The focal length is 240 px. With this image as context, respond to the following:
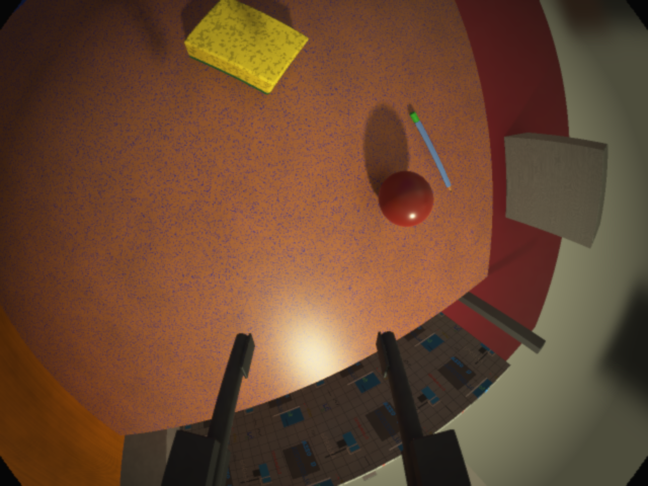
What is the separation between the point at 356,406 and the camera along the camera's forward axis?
1.689ft

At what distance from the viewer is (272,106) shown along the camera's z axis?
21.6cm

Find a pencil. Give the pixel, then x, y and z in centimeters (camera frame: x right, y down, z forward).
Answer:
(430, 149), at (14.8, -13.0, 29.4)

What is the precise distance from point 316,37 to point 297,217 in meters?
0.212

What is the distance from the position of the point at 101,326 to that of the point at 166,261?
152mm

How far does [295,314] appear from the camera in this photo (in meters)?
0.307

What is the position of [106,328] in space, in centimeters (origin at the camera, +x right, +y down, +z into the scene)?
(-28.7, 11.3, 21.2)

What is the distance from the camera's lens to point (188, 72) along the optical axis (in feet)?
0.563

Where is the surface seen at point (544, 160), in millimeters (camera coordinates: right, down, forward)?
(1615, -605, 1167)

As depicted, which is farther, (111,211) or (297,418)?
(297,418)

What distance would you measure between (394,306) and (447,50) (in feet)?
1.408

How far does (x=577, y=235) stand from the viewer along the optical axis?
1.063 metres

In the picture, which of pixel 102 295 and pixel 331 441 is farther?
pixel 331 441

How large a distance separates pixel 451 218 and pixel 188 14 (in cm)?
46.0

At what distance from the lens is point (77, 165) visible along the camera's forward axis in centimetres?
15.1

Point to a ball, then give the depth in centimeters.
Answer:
[405,198], 24.0 centimeters

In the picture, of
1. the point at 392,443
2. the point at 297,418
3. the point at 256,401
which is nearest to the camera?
the point at 256,401

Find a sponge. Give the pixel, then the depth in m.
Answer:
(245, 44), 0.154 m

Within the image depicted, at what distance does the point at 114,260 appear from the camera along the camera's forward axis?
19.9cm

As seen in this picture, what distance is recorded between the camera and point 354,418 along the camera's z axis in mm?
484
